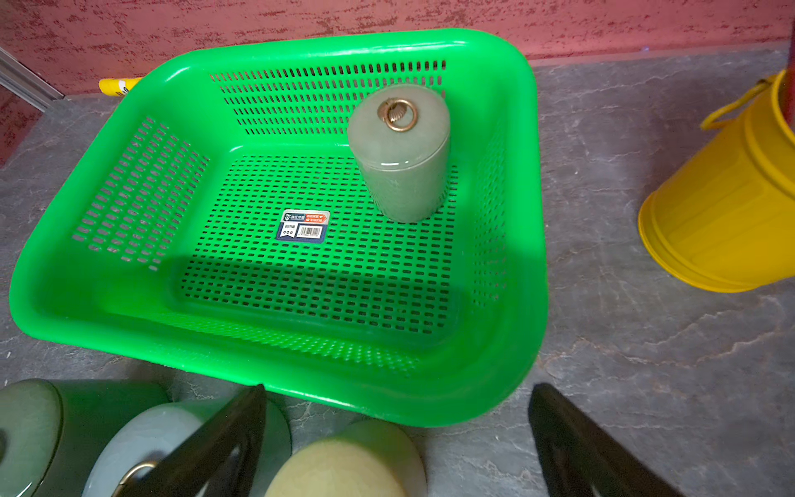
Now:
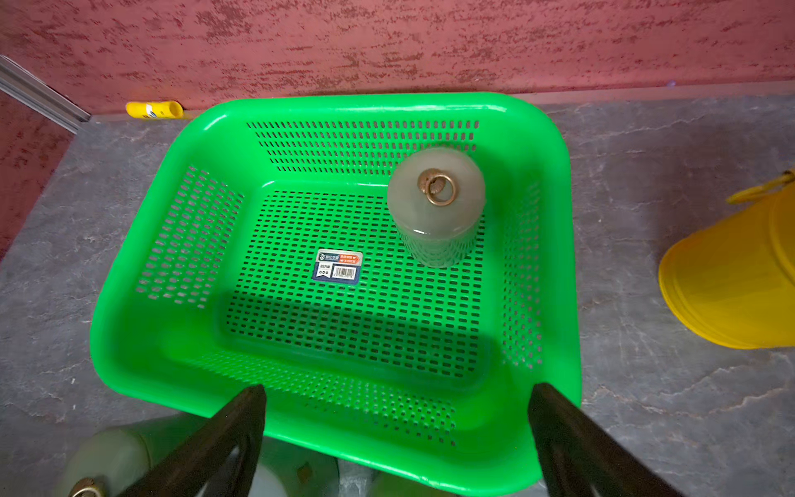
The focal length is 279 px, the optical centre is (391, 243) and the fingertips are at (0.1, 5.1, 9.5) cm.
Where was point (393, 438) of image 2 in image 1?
[349, 375]
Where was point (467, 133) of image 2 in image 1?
[435, 76]
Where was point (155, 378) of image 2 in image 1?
[79, 320]
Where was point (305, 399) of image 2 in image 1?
[256, 345]
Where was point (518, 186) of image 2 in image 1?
[487, 128]
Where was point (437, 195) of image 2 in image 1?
[397, 122]
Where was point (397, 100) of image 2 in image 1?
[362, 41]
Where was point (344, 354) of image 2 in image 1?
[304, 314]
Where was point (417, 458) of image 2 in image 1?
[375, 393]
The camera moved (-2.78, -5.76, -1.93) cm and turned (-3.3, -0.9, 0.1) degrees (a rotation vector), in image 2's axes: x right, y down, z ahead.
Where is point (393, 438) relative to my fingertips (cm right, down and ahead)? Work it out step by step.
Same point in image 1: (349, 375)
Lens distortion: small
Without the rotation = (349, 375) rotated by (3.3, 0.9, -0.1) degrees = (355, 356)
Shift in y = 356 − 438 = -82 px
Pixels from centre = 356 − 243 = 113 px
Depth = (focal length × move down − pixels from centre × move ahead) ÷ shift = (279 × (-5.76) − 113 × (-1.93)) ÷ (-82) = (-1607.04 − (-218.09)) ÷ (-82) = -1388.95 ÷ (-82) = 16.9 cm
Right of the camera ≈ 0.1 cm
Down from the camera ≈ 11.0 cm
From the fingertips = (right, down, depth) − fingertips = (0.1, 11.0, 16.9) − (0.1, 5.1, 9.5) = (0.0, 5.9, 7.4) cm
Between the fingers? no
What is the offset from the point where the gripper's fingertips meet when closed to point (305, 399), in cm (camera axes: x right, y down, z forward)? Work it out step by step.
Same point in image 1: (256, 345)
Lens distortion: small
Without the rotation = (256, 345) rotated by (3.3, 0.9, -0.1) degrees = (264, 327)
Shift in y = 327 − 399 = -72 px
Pixels from centre = 327 − 243 = 84 px
Depth = (focal length × move down − pixels from centre × move ahead) ÷ shift = (279 × (-5.76) − 84 × (-1.93)) ÷ (-72) = (-1607.04 − (-162.12)) ÷ (-72) = -1444.92 ÷ (-72) = 20.1 cm
Right of the camera ≈ -6.2 cm
Down from the camera ≈ 10.5 cm
From the fingertips = (right, down, depth) − fingertips = (-6.2, 10.5, 20.1) − (0.1, 5.1, 9.5) = (-6.3, 5.4, 10.6) cm
Between the fingers? no
